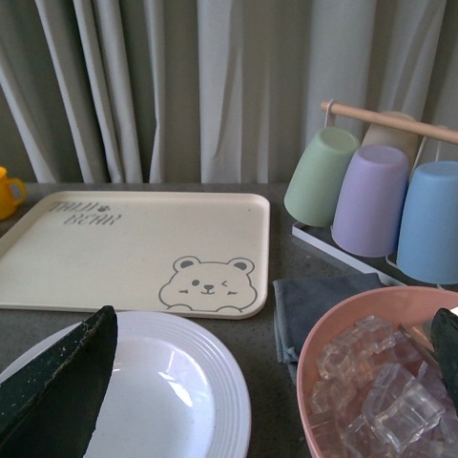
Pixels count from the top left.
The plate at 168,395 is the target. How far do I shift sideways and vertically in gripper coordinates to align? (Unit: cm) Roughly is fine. left: 7cm; down: 22cm
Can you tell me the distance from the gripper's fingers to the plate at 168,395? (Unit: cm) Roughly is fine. 27cm
